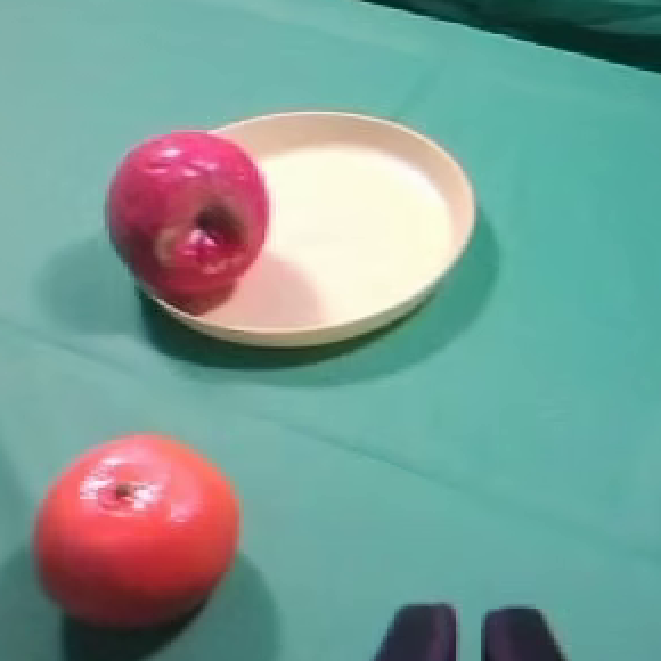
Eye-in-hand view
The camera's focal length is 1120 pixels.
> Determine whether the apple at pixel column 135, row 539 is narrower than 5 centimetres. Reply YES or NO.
NO
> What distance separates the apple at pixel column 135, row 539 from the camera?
41.8 centimetres
